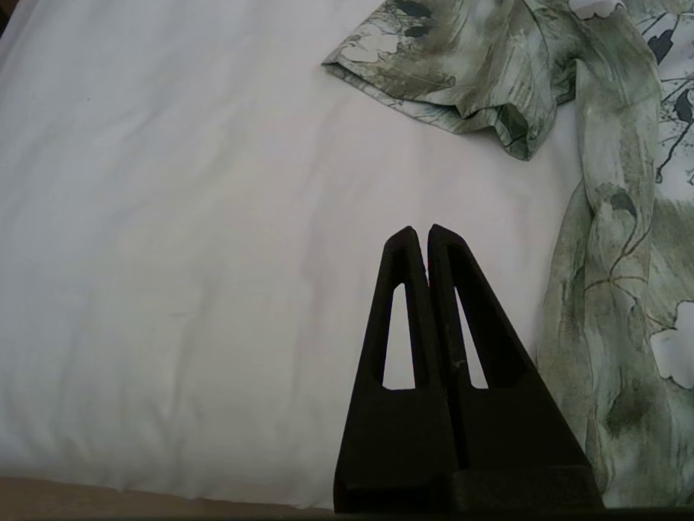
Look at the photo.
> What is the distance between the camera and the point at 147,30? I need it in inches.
16 inches
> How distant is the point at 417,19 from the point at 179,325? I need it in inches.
11 inches
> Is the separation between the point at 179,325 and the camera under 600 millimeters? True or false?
True
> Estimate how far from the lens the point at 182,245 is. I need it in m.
0.29 meters
